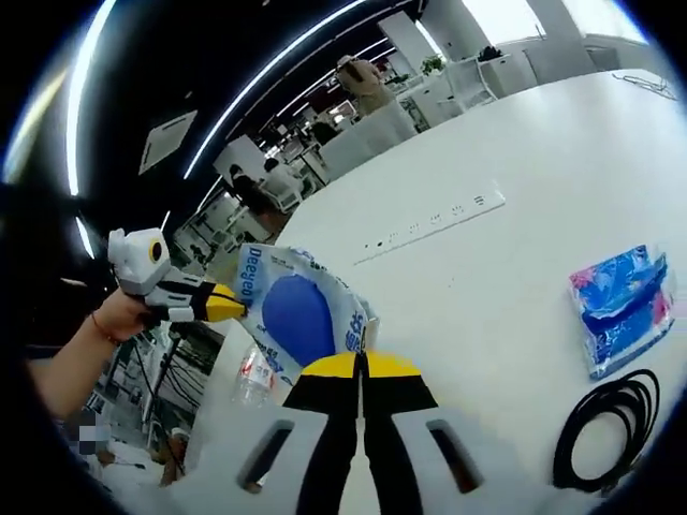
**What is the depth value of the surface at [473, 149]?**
462 mm

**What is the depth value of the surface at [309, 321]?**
182 mm

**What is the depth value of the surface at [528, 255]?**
216 mm

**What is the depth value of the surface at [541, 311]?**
166 mm

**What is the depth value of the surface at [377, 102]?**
2061 mm

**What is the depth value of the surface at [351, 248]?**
481 mm

